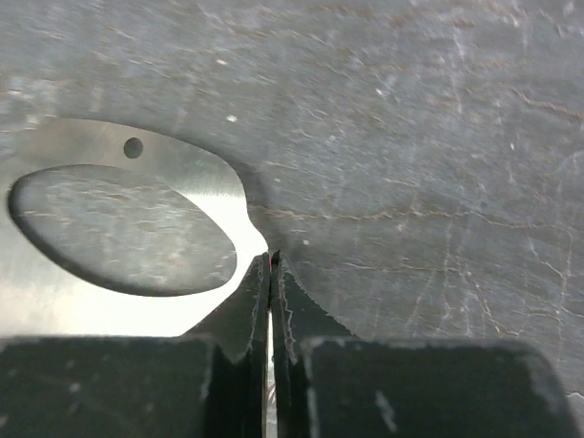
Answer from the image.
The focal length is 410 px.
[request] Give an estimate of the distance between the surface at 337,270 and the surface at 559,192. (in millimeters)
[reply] around 94 millimeters
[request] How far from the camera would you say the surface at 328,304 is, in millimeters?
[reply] around 175 millimeters
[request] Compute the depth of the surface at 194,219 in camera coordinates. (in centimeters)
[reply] around 18.1 centimeters
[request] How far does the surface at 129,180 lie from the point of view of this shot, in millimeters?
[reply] around 184 millimeters
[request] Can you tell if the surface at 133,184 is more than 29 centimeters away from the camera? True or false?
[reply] false
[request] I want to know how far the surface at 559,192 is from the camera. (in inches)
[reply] around 6.6 inches
